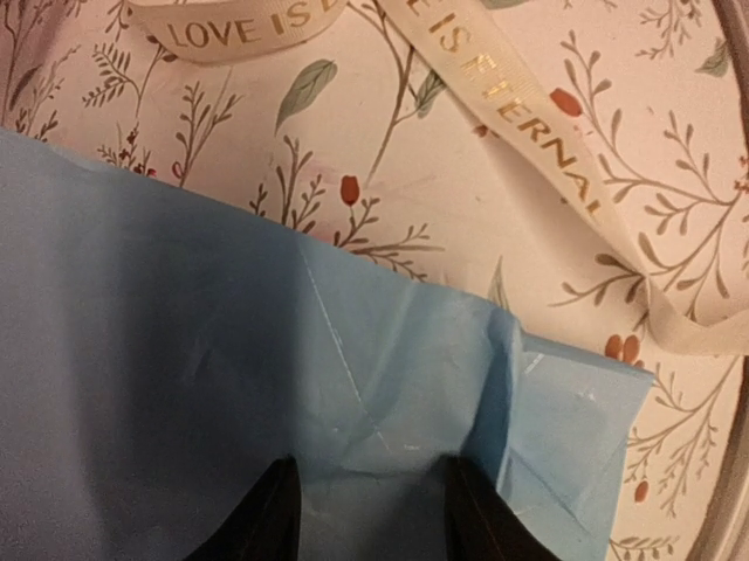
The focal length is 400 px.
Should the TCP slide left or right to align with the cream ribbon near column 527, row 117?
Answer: Right.
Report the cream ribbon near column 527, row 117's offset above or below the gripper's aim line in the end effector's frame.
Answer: Up 8.4 centimetres.
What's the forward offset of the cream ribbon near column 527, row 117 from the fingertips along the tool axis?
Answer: Roughly 5.1 centimetres.
